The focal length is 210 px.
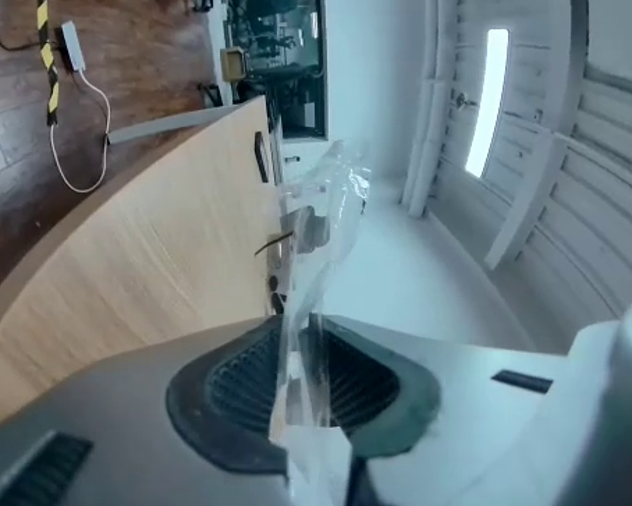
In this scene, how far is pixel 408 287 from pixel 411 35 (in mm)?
2963

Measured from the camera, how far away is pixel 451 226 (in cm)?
239.5

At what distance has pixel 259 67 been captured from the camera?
76.83 inches

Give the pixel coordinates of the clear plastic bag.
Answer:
(316, 266)

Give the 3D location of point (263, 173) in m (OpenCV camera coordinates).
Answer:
(-0.147, -0.224, 0.556)

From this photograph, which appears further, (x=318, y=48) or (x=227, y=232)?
(x=318, y=48)

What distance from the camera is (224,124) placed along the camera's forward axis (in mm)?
237

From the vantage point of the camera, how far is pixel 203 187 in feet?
0.603

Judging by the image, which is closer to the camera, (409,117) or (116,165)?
(116,165)

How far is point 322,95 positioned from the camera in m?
2.240

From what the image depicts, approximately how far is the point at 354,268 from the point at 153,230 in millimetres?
2097

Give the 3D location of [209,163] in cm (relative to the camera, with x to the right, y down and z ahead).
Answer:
(-11.5, -9.4, 19.5)

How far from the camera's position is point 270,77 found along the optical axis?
6.271 ft

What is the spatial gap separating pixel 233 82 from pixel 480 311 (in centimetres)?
359.9

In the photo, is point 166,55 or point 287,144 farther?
point 287,144

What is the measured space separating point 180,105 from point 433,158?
2.730 m

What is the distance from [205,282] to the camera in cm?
18.5

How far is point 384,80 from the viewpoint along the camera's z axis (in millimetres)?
2082
